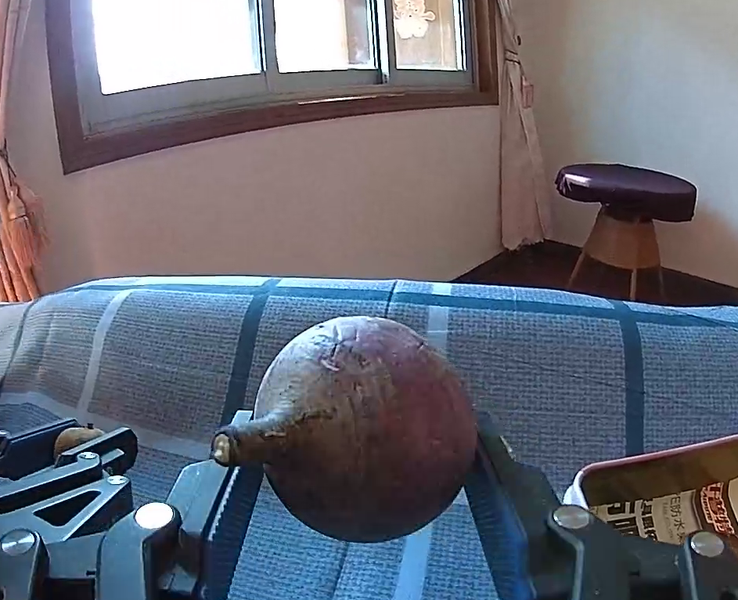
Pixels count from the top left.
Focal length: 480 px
camera depth of point column 243, row 87 (centimeters) = 119.2
point column 423, row 264-point column 259, row 81 closer to camera = point column 259, row 81
point column 639, row 433 camera distance (centimeters) = 20.8
